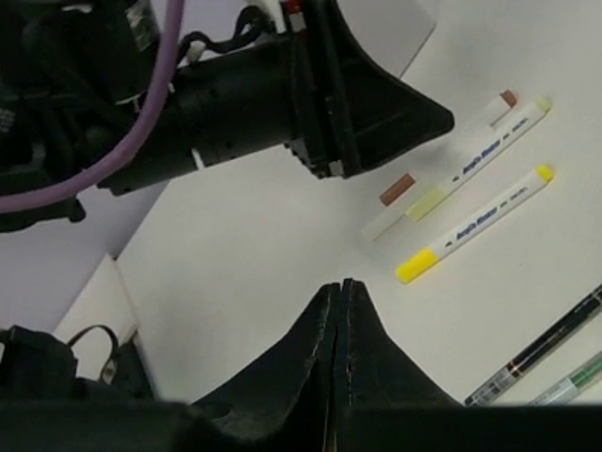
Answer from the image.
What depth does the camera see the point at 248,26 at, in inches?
12.6
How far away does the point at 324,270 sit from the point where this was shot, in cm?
47.6
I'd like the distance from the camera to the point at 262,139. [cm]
31.9
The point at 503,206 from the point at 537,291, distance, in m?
0.064
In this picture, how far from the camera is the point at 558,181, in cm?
34.7
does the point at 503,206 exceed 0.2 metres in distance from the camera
Yes.
